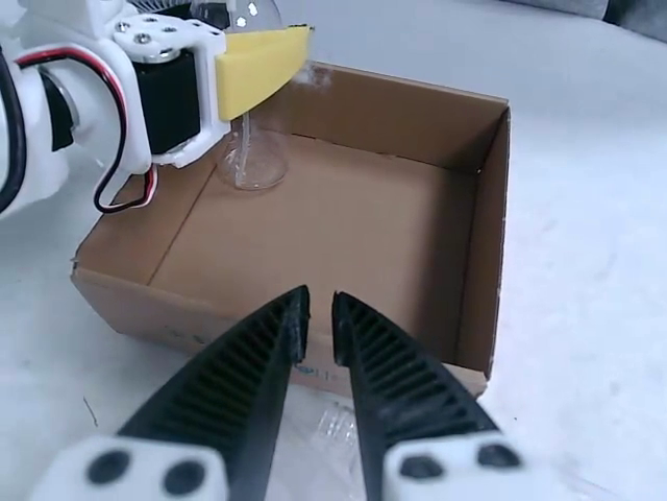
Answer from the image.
Operator: Depth to the box at (417, 219), please. (Unit: cm) Digits only.
Robot: 27.1
Operator: Depth to the spot at (553, 133), please. (Unit: cm) Digits only.
Robot: 32.6
Operator: distance from camera to the spot at (166, 356)? (Unit: cm) Digits only.
Robot: 22.3
